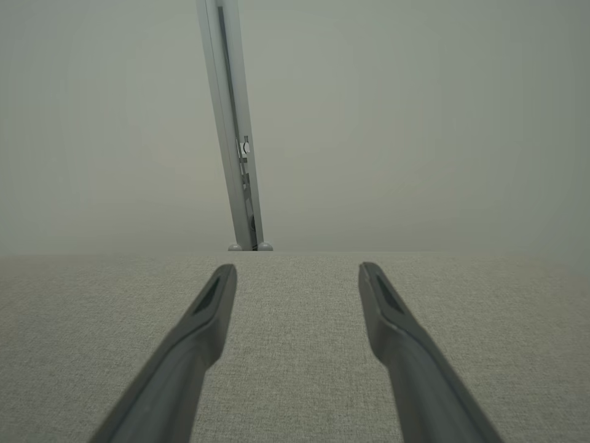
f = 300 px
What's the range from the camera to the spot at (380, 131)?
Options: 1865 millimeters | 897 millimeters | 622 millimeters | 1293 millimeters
622 millimeters
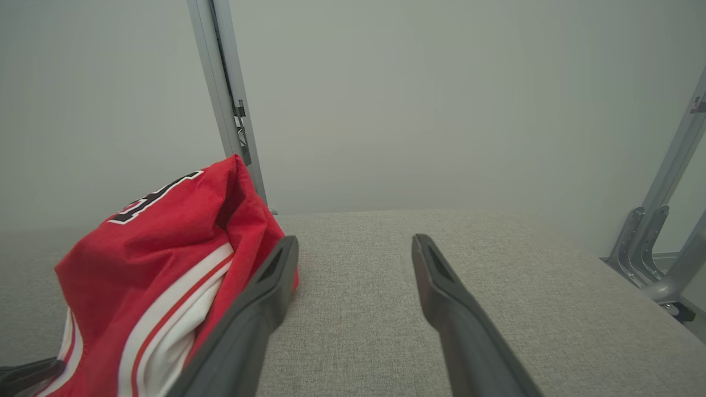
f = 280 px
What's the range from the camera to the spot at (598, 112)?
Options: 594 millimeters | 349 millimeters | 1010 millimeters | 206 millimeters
594 millimeters
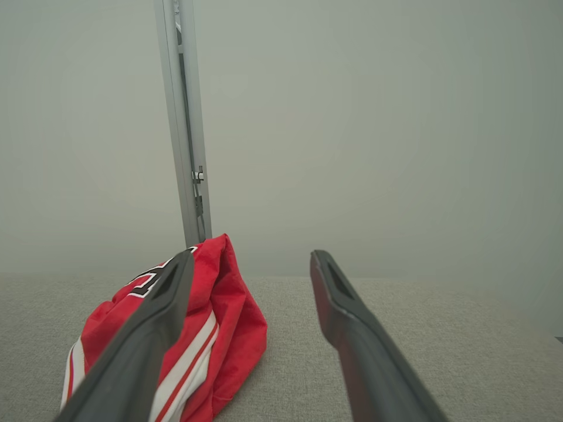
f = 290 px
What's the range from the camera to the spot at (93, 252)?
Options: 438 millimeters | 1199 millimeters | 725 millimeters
725 millimeters
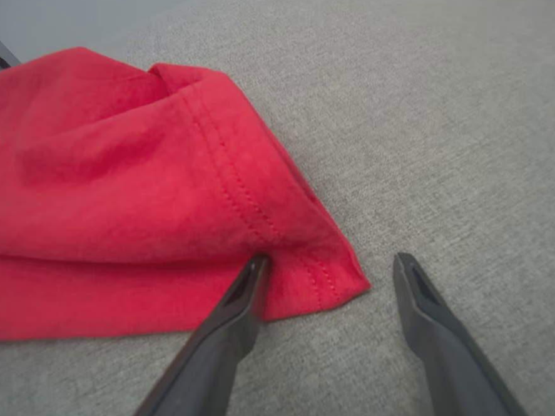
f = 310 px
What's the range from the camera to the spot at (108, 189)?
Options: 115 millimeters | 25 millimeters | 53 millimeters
115 millimeters
